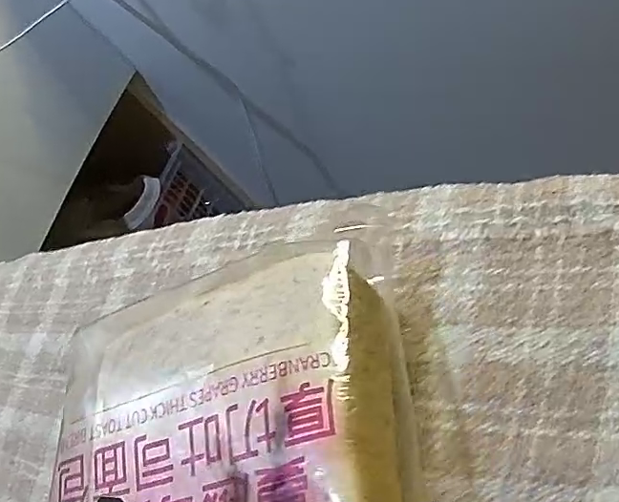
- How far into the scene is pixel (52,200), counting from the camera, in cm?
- ~62.7cm
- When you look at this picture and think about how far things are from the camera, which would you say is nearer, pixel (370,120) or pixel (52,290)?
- pixel (52,290)
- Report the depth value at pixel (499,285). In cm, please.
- ~15.0cm
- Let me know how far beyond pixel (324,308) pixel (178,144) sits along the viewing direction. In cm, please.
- ~70.5cm
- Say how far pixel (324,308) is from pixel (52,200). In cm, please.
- ~58.3cm
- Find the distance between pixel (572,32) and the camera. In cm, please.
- ~51.3cm
